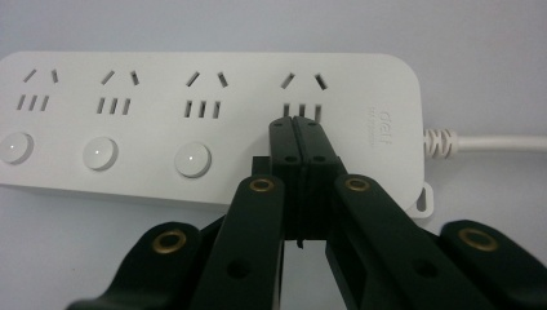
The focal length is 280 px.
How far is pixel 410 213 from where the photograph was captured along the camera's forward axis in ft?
0.40

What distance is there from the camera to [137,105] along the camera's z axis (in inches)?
4.97

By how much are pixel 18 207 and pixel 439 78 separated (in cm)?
24.0

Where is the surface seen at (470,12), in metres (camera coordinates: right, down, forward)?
(0.111, -0.081, 0.156)

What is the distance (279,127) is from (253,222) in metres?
0.04

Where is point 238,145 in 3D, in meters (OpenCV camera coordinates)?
(-0.014, -0.004, 0.114)

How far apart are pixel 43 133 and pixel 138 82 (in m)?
0.05

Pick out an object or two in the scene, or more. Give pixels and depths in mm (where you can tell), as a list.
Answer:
- power strip [194,116]: 121 mm
- cable [496,142]

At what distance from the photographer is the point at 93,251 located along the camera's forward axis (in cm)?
14.2

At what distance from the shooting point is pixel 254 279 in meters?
0.05

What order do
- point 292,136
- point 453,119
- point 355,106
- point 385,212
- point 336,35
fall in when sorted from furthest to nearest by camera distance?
point 336,35 > point 453,119 > point 355,106 > point 292,136 > point 385,212

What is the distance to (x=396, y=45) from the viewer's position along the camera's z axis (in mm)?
156

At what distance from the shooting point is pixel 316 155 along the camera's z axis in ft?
0.27

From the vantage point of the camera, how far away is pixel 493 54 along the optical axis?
0.15 metres

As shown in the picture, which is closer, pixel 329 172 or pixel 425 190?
pixel 329 172

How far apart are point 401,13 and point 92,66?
17.0 cm

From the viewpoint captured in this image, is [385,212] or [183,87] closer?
[385,212]

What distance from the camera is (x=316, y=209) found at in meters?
0.09
